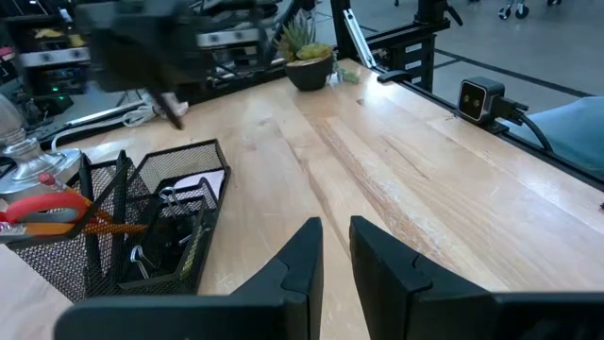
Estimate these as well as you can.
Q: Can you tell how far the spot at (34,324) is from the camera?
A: around 0.282 metres
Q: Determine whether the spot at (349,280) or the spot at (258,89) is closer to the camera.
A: the spot at (349,280)
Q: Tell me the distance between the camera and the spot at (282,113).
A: around 0.556 metres
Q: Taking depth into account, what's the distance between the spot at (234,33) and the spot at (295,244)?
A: around 0.214 metres
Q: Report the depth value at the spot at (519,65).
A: around 2.643 metres
